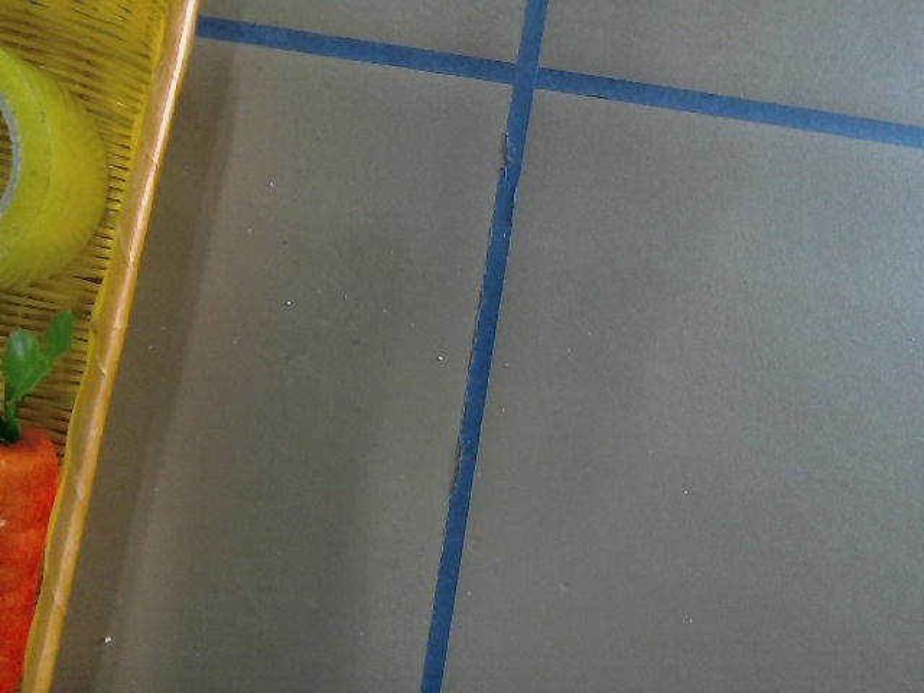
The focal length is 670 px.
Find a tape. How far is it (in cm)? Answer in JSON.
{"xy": [52, 202], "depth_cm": 27.4}
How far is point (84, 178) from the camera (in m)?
0.291
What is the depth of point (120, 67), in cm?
30.7
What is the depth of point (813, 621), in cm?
32.9
